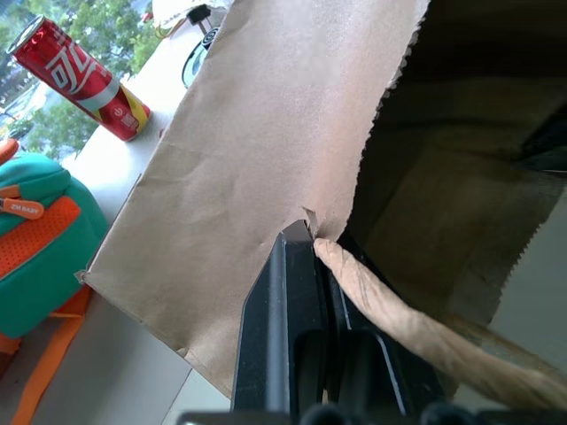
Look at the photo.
I'd like the distance from the camera to the spot at (x=82, y=166). [m] Format: JSON
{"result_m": 0.528}
I'd like the distance from the camera to the spot at (x=336, y=274). [m] Format: JSON
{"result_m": 0.067}
I'd like the distance from the camera to the spot at (x=189, y=145). [m] Format: JSON
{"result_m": 0.134}
I'd like the distance from the camera to the spot at (x=401, y=350). [m] Format: JSON
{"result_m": 0.060}
I'd like the distance from the camera to the spot at (x=24, y=289). [m] Format: JSON
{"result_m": 0.284}
I'd like the distance from the camera to the spot at (x=343, y=17). [m] Format: JSON
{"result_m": 0.118}
